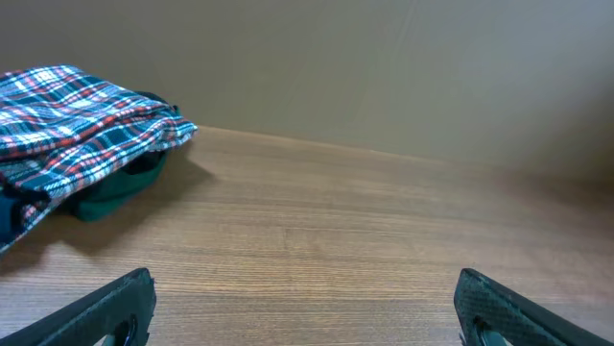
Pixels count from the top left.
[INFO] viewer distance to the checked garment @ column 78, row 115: 377 millimetres
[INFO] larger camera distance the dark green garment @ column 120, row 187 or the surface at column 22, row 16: the surface at column 22, row 16
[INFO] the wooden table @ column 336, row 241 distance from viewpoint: 386 millimetres
